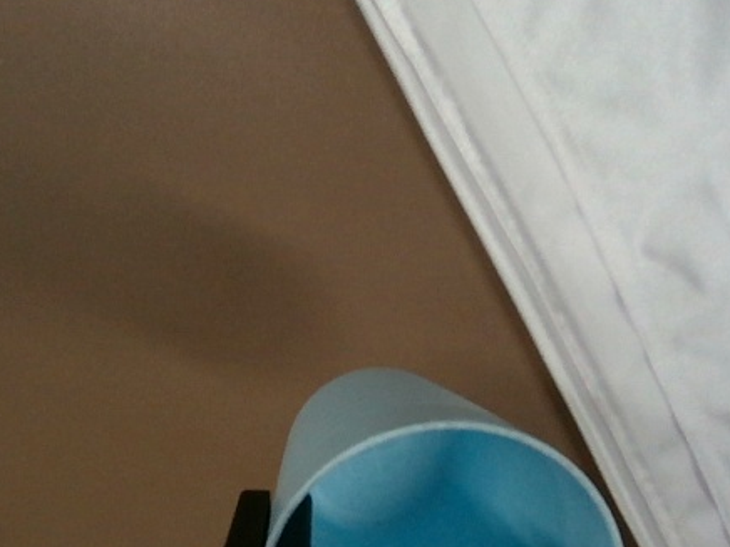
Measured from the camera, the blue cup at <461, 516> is 7.9 in away.
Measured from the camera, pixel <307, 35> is 11.7 in away.
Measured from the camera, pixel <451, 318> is 12.6 in away.
